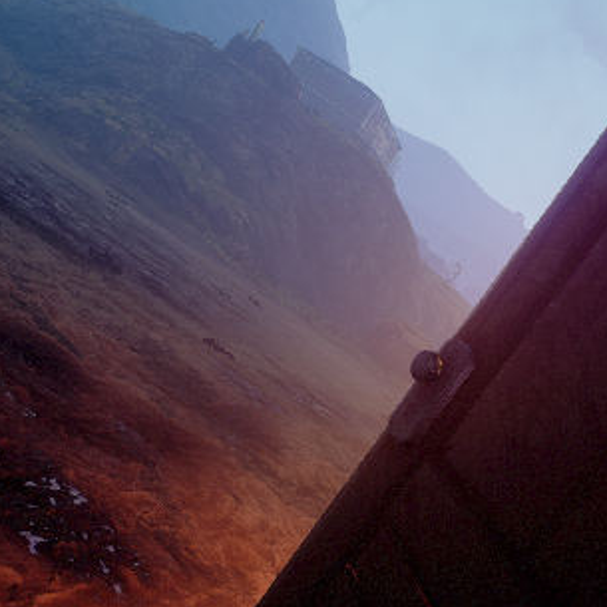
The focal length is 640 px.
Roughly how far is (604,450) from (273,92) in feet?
122

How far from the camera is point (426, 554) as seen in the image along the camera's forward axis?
43.4 inches

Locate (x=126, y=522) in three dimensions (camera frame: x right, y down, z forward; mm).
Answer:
(-1150, 1452, 4111)

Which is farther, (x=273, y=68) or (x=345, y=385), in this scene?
(x=273, y=68)

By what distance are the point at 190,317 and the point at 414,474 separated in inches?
397

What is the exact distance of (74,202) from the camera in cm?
1471

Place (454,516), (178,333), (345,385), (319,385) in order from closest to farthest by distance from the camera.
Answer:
(454,516), (178,333), (319,385), (345,385)

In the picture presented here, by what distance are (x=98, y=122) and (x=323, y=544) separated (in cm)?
2554

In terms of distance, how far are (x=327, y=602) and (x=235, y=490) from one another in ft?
14.7

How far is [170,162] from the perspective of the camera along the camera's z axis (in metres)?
25.7

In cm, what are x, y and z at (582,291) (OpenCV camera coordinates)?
(53, -2, 119)

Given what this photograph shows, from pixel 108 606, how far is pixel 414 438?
261 centimetres

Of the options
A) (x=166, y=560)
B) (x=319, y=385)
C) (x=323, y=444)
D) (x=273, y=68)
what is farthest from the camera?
(x=273, y=68)

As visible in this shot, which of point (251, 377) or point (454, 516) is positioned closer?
point (454, 516)

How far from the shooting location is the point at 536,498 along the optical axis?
0.94m

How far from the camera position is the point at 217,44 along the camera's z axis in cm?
7485

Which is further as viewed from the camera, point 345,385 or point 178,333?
point 345,385

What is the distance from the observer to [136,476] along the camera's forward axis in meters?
4.75

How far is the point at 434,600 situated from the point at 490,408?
0.39m

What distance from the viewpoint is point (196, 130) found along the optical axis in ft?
101

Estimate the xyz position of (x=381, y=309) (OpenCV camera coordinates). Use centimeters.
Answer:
(425, 52, 3414)

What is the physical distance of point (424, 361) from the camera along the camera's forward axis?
141 cm

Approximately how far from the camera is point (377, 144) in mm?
56169
